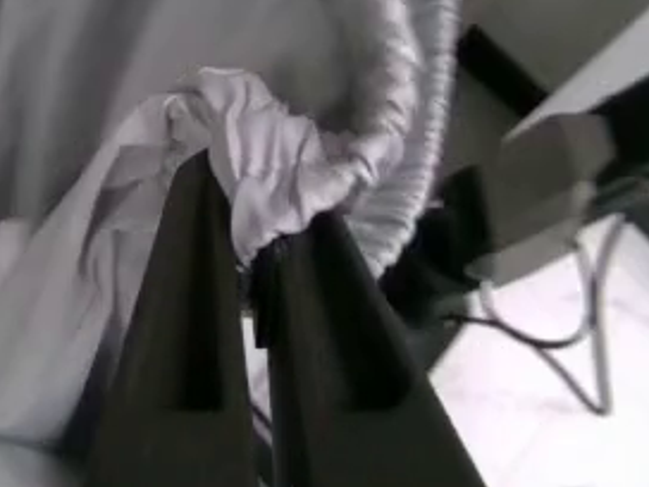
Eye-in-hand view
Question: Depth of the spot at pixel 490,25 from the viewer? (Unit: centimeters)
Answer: 175.0 centimeters

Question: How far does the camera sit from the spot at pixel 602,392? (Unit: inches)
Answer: 59.1 inches

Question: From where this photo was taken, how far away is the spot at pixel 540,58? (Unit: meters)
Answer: 1.727 meters

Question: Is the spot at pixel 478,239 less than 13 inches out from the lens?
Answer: no

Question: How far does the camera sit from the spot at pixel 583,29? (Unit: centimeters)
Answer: 165.1 centimeters

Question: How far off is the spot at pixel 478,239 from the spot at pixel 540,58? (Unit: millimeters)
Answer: 1159 millimeters

